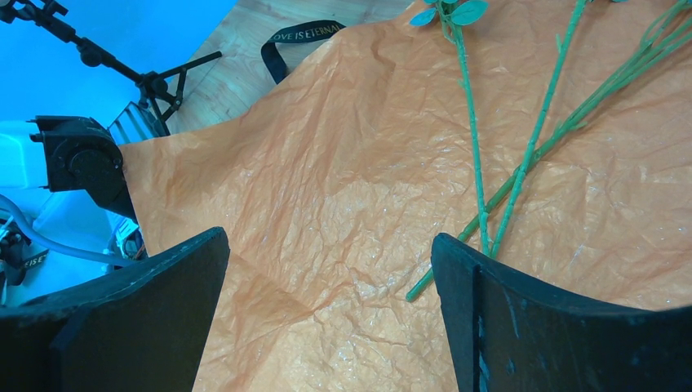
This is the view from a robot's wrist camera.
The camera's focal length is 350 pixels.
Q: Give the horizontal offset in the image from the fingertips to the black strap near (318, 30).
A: 1.0 inches to the left
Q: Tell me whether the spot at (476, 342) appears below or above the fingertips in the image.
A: below
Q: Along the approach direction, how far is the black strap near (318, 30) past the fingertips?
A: 14.3 inches
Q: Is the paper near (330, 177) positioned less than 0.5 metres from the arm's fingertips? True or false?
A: true
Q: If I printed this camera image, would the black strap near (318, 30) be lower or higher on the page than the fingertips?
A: higher
